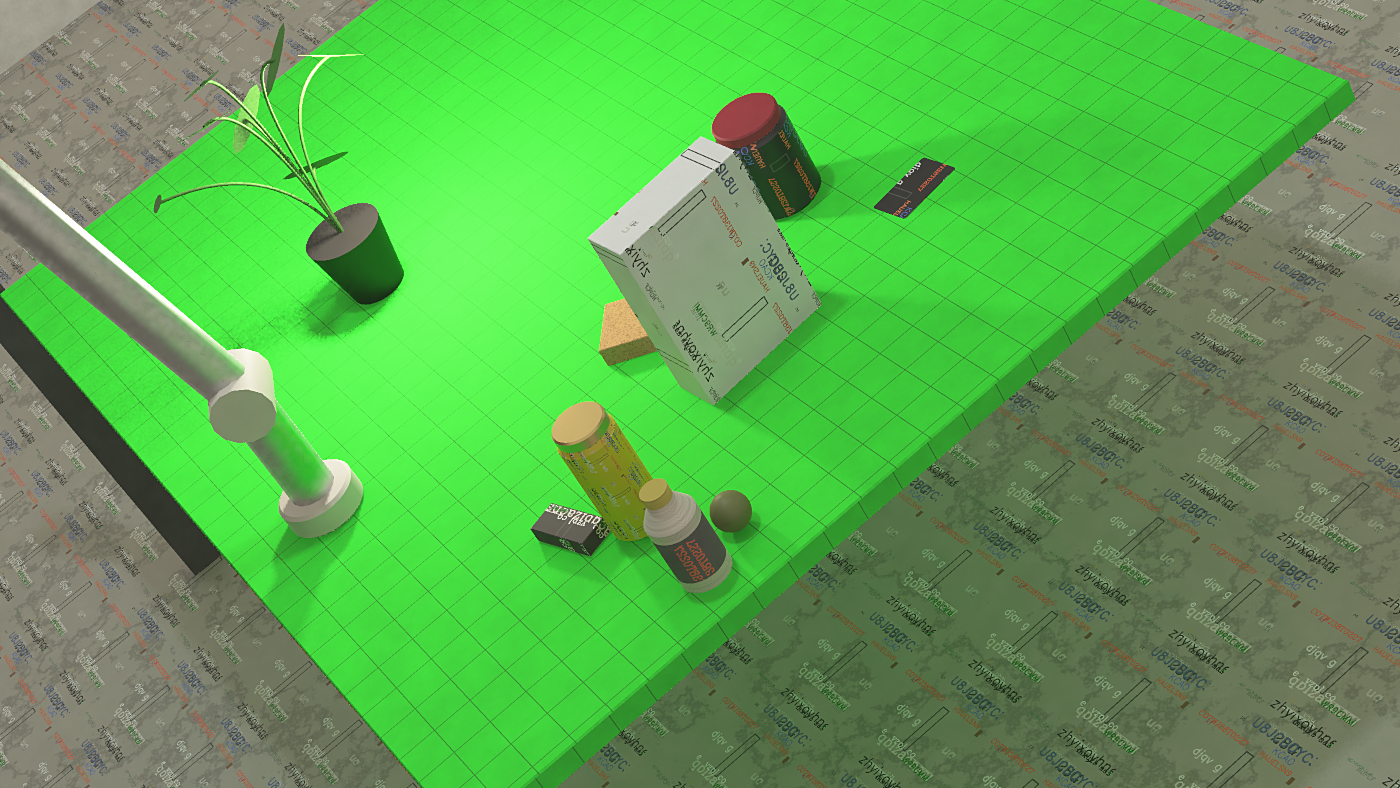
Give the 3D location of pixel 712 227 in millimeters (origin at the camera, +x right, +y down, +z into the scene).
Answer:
(13, -172, 2722)

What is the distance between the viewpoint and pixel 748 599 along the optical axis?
8.439 feet

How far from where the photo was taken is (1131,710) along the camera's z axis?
3088 mm

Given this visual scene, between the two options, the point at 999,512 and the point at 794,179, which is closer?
the point at 794,179

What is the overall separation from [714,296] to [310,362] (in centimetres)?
66.8

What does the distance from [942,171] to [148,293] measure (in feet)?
2.851

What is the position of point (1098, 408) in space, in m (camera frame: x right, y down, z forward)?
(0.524, 0.019, 3.475)

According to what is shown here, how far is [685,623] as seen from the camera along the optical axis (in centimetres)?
257.9

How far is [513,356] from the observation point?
9.929 feet

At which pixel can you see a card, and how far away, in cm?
(914, 188), 291.5 cm

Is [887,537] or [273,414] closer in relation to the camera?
[273,414]

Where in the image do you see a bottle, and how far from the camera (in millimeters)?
(684, 537), 2553 millimeters

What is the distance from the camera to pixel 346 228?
3208mm

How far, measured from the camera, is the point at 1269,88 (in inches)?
108.92

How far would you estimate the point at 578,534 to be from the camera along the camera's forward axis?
2.714m

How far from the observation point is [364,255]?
3181mm

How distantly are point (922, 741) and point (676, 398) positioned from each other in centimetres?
62.4

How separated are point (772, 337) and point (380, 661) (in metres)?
0.536

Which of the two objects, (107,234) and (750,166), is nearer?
(750,166)
